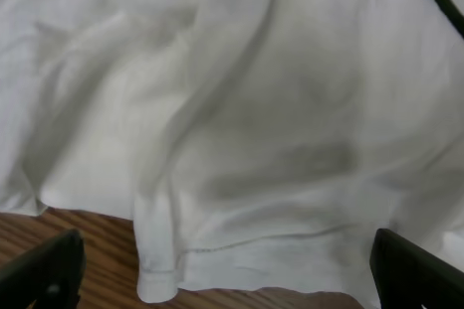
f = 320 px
Image vertical correction to aim the jaws at the rolled sleeve hem near x=160, y=269	down
fingertip plane to the rolled sleeve hem near x=160, y=269 (centimetres)	4.0
the rolled sleeve hem near x=160, y=269 sideways correction (centimetres)	left: 3.3
